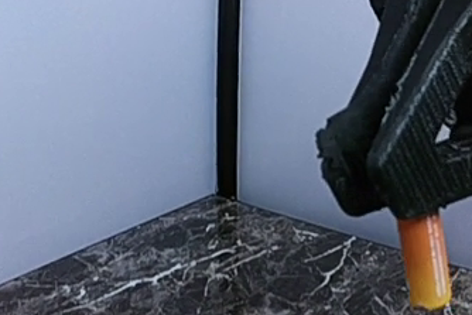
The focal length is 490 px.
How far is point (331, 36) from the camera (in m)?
0.787
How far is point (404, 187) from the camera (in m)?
0.095
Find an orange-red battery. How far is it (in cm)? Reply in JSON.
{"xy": [424, 252], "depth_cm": 10.4}
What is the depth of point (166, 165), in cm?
83.2
